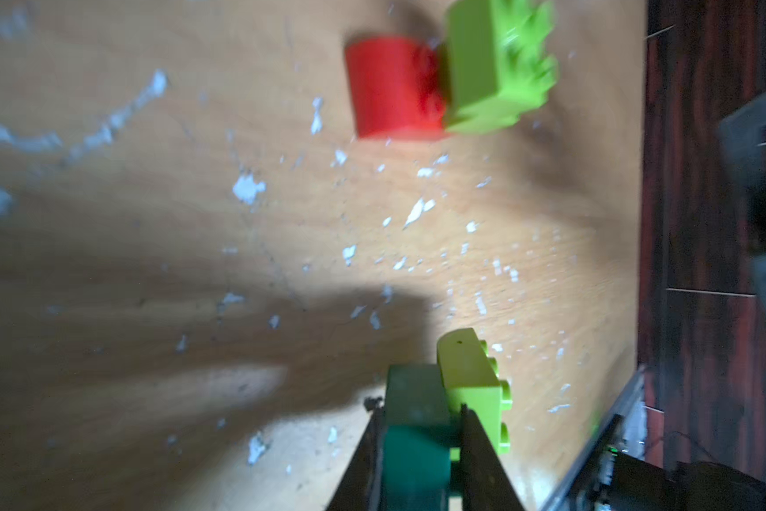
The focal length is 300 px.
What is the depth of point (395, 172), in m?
0.137
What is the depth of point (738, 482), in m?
0.288
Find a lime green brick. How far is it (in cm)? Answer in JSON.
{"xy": [500, 70], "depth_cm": 9.3}
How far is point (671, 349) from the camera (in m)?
0.558
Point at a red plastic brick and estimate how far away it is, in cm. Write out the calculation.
Location: (391, 65)
Edge pixels: (351, 97), (438, 83)
Size in the image = sqrt((438 - 351)**2 + (97 - 83)**2) = 88 px
Real size ~ 3.5 cm
Depth = focal length * real size / size in the image = 300 * 3.5 / 88 = 11.9 cm
